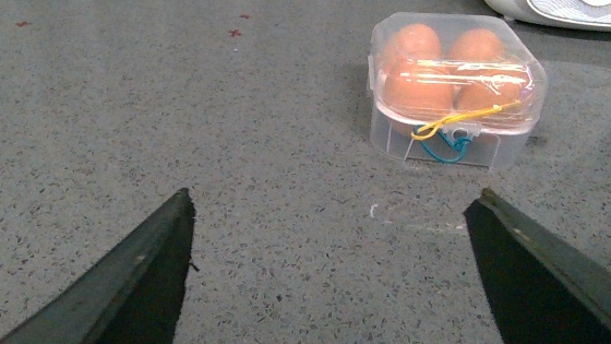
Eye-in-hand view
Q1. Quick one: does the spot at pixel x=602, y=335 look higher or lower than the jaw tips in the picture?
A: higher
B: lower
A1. B

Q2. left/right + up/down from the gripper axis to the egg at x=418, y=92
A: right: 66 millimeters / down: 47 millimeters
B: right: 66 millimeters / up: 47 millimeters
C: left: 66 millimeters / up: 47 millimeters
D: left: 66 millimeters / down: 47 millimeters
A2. A

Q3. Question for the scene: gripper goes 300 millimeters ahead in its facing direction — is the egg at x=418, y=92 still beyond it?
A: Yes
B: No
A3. B

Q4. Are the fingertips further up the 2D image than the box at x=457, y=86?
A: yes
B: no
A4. B

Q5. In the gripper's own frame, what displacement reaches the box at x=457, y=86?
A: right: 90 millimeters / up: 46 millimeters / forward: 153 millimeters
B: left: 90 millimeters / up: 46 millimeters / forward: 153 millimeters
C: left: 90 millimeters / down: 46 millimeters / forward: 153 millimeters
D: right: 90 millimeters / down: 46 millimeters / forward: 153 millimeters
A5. D

